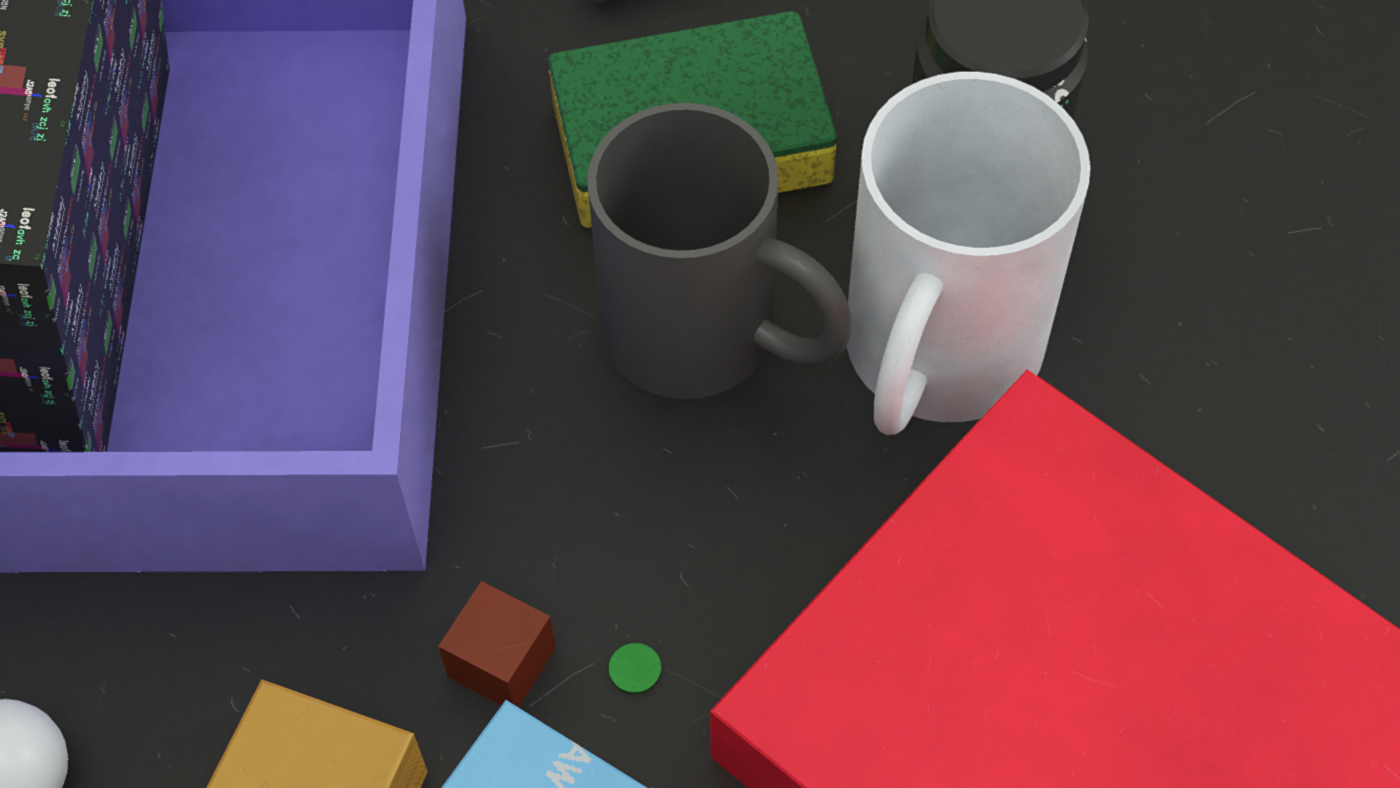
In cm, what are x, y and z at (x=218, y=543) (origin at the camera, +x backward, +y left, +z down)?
(-73.3, 17.1, 5.3)

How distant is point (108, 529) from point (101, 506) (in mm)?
18

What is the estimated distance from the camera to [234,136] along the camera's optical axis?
33.42 inches

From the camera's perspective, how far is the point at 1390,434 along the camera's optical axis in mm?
777

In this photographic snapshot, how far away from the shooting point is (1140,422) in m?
0.780

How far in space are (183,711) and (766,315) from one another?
0.254 metres

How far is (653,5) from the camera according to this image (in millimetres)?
885

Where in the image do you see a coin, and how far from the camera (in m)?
(635, 668), 0.730 m

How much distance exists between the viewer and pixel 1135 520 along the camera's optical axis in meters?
0.710

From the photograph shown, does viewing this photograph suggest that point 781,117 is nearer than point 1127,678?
No

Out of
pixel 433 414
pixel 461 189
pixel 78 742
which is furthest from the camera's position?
pixel 461 189

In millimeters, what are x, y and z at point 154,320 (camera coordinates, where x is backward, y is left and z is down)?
(-804, 212, -29)

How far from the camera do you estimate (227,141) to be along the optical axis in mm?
848

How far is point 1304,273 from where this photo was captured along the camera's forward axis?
0.813 metres

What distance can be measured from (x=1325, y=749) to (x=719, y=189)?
29.3 cm

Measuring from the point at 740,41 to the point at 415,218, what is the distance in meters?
0.172

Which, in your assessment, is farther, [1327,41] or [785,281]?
[1327,41]

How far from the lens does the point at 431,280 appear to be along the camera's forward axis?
77.3 cm
